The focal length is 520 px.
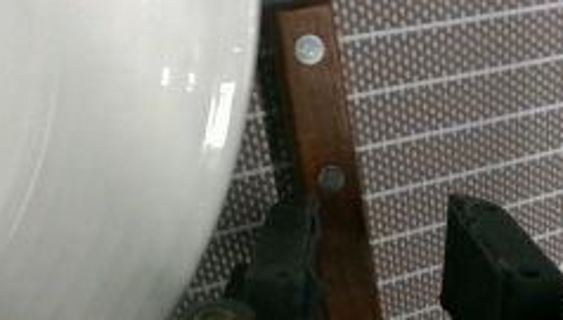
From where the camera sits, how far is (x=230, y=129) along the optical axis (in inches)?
3.14

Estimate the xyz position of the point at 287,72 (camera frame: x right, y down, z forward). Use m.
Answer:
(0.002, -0.017, 0.106)

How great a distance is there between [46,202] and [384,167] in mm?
74

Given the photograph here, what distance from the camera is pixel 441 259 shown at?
13.7 centimetres

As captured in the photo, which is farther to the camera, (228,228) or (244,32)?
(228,228)

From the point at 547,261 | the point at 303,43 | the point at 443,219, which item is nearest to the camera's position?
the point at 547,261

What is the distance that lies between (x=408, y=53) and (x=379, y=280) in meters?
0.06

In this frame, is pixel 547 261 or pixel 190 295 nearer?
pixel 547 261

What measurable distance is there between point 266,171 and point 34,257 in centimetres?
5.1

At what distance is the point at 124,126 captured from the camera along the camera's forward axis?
8.1cm

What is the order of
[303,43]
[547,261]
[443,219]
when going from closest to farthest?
[547,261] → [303,43] → [443,219]

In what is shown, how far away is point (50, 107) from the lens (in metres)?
0.08

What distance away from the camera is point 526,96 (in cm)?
12.7

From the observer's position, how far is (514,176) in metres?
0.13

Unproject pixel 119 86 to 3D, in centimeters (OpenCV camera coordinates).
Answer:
(-2.3, -1.1, 8.0)

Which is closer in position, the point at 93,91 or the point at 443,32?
the point at 93,91

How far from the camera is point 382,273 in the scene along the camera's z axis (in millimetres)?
134

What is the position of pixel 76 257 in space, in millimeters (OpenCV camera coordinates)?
(-32, 16, 85)

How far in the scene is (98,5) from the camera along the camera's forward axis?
0.255ft

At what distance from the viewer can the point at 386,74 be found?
0.390ft

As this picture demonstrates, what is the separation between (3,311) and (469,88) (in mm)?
107

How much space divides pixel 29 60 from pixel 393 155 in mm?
79

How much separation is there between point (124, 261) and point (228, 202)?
3.9 centimetres
